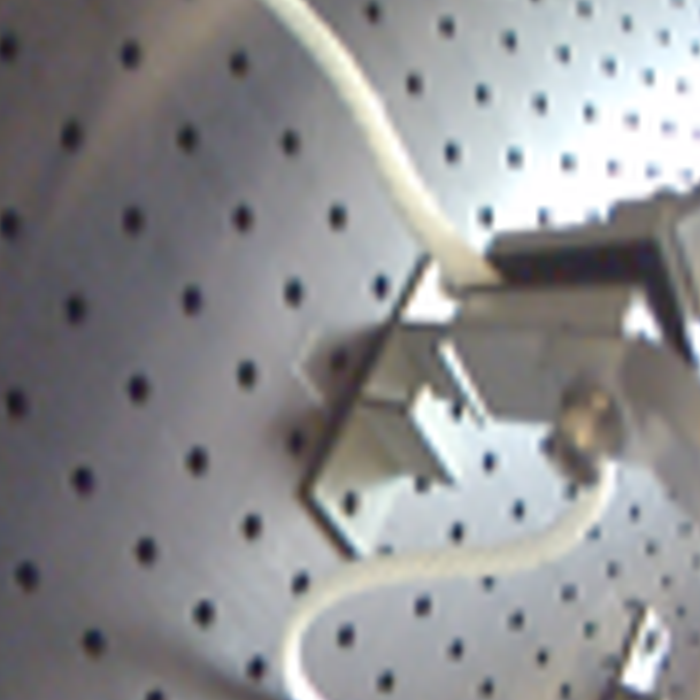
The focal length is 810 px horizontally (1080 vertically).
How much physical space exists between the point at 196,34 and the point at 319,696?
0.163 meters

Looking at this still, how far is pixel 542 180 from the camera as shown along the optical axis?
318 mm

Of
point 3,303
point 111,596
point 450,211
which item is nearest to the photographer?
point 3,303

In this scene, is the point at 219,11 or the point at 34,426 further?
the point at 219,11

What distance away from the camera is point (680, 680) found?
1.361ft

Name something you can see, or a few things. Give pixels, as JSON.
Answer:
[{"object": "cable", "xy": [303, 19]}]

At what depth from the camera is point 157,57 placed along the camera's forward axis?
21.6 centimetres

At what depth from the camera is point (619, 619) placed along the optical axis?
0.370 m

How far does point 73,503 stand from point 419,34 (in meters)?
0.165

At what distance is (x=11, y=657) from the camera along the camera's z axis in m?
0.197

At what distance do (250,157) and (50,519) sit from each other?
0.319 ft

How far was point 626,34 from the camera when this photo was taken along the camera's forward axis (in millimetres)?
355

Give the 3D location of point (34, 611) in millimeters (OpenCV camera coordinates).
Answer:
(-84, 53, 201)

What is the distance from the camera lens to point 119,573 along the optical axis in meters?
0.216

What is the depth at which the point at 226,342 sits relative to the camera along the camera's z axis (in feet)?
0.768

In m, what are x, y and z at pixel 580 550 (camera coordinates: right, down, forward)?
(0.103, 0.067, 0.347)

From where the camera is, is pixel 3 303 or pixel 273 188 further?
pixel 273 188

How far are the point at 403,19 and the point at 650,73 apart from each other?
0.163 metres
